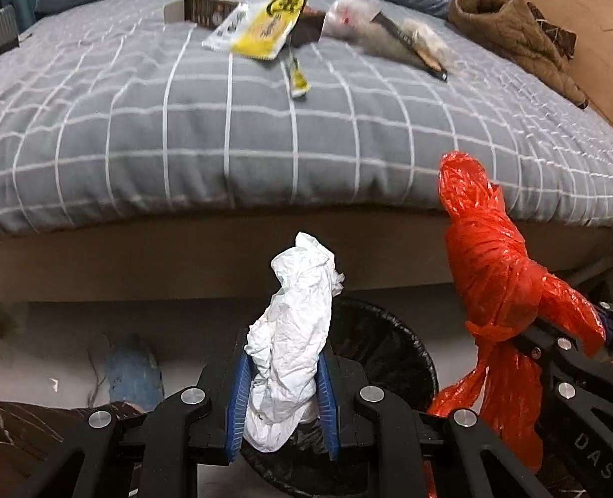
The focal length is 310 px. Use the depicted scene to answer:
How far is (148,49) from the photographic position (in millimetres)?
247

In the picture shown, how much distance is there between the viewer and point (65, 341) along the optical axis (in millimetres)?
540

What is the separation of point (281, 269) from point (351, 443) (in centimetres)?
7.0

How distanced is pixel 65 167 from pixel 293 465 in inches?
18.00

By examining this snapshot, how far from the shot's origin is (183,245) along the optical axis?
292 millimetres

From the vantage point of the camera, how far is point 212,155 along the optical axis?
206 mm

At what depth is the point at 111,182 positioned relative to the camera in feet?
0.651

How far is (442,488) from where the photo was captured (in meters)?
0.052

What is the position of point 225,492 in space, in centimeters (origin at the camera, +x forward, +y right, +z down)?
(44.6, -14.9, 47.6)

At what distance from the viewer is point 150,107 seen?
0.196 m

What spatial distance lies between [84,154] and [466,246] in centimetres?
26.7

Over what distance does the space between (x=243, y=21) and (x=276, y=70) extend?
0.086m

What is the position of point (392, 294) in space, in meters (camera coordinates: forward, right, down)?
(0.718, 0.208, 0.108)

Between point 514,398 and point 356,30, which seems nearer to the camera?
point 514,398

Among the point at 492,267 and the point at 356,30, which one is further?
the point at 356,30

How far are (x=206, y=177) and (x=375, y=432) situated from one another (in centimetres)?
19.8

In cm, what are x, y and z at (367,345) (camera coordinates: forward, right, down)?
(47.4, 10.0, 15.3)

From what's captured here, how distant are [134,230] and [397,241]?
0.279 meters

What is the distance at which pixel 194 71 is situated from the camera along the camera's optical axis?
217 mm

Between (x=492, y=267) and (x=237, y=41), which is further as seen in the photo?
(x=237, y=41)

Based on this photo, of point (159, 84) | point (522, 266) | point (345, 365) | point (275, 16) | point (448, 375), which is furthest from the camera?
point (448, 375)

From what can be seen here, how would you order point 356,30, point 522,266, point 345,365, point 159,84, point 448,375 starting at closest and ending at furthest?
point 345,365
point 522,266
point 159,84
point 356,30
point 448,375

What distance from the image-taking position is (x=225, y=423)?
64mm
